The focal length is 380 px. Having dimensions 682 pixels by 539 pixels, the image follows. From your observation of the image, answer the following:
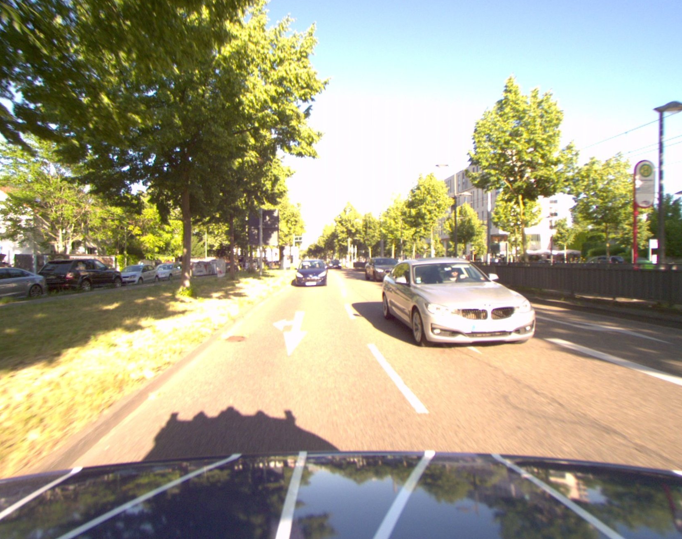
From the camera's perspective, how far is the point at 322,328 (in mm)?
9122

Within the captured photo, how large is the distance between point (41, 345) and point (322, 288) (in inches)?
556

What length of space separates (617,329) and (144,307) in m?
12.0

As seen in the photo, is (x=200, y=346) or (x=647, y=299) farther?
(x=647, y=299)

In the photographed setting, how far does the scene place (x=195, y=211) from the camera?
1570 cm

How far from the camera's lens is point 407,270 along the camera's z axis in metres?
9.14

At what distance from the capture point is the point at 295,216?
1692 inches

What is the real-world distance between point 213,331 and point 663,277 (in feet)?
32.3

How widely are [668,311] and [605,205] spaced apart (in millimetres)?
19108

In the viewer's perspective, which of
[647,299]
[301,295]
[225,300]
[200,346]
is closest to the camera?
[200,346]

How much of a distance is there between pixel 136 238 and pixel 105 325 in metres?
44.2

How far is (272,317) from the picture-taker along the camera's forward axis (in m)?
10.8

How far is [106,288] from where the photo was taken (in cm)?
1793

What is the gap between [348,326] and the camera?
926cm

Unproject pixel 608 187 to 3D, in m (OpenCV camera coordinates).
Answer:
(15.92, -4.99, 24.52)

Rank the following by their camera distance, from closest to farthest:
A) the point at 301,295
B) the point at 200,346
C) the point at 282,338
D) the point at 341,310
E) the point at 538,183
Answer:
the point at 200,346, the point at 282,338, the point at 341,310, the point at 538,183, the point at 301,295

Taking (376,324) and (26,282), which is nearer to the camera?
(376,324)

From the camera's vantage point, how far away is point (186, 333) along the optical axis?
7.37 meters

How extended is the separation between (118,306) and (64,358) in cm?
611

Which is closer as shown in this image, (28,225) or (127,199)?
(127,199)

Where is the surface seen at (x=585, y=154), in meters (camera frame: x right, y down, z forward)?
(7.86, -3.78, 13.20)

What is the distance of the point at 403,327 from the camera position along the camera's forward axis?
311 inches

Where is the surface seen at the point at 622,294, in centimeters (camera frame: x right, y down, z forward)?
(676, 59, 999)
